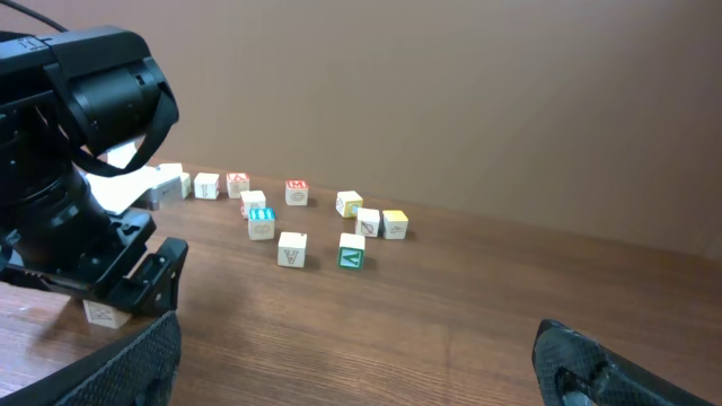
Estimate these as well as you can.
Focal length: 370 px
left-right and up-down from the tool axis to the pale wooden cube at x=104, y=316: Left: 21.9 cm, then down: 14.8 cm
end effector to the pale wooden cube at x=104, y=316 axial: 17.0 cm
